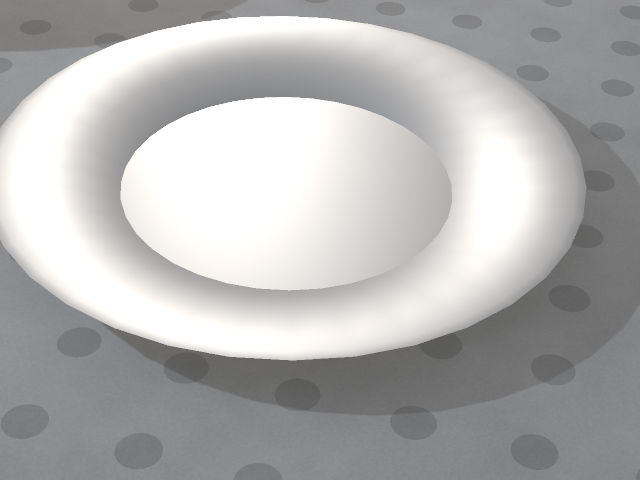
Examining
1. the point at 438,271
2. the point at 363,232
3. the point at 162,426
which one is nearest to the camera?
the point at 162,426

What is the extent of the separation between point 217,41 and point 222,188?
79mm

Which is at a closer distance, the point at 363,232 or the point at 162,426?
the point at 162,426

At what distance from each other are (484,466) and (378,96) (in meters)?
0.16

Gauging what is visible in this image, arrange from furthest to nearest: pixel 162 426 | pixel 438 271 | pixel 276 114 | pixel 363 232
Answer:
pixel 276 114
pixel 363 232
pixel 438 271
pixel 162 426

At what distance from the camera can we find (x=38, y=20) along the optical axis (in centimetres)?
47.9

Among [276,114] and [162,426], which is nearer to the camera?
[162,426]

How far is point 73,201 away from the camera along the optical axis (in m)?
0.37

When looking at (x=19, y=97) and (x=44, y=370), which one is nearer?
(x=44, y=370)

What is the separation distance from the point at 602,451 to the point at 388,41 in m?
0.19

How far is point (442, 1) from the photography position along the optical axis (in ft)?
1.65

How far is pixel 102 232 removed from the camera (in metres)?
0.36

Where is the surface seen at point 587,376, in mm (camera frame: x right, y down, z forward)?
(72, 37, 332)

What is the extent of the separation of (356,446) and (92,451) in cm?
6.5

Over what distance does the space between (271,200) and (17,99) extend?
110mm

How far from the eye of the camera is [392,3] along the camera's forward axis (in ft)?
1.64

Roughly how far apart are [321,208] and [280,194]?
15 millimetres

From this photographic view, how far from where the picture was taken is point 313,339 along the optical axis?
1.051 ft

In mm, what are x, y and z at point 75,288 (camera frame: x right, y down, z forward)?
(-66, 13, 333)

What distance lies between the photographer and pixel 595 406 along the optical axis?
1.060 ft

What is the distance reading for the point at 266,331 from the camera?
1.061ft

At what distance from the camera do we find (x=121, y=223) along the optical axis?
37.0 centimetres

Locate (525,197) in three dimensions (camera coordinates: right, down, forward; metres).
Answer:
(0.062, -0.013, 0.376)
